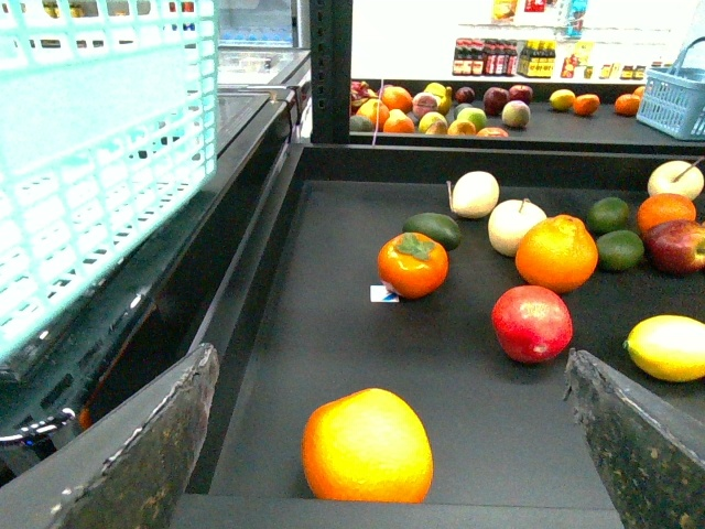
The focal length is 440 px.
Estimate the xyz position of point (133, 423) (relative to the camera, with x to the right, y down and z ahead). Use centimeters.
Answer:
(-3.6, 2.5, 7.2)

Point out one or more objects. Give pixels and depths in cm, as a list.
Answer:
- orange-yellow fruit [366, 444]: 31.6 cm
- teal basket [89, 154]: 24.6 cm
- persimmon [413, 266]: 57.4 cm

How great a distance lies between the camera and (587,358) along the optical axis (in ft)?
0.305

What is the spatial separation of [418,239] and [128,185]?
1.280ft

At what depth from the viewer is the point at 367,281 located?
25.59 inches

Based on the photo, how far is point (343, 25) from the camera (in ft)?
3.697

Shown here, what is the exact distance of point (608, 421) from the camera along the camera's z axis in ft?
0.281

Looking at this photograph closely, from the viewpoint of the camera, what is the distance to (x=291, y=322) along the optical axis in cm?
56.7

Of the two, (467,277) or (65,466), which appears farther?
(467,277)

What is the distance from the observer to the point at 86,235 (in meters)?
0.259

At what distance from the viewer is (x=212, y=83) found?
1.230 feet

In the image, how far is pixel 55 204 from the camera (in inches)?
9.27

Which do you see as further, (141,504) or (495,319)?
(495,319)

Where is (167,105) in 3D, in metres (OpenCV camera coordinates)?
(-0.137, -0.122, 0.324)

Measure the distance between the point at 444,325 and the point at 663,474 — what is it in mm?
499

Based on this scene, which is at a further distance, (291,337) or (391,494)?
(291,337)

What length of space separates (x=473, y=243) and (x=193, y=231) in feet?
1.623

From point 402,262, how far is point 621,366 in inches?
11.04
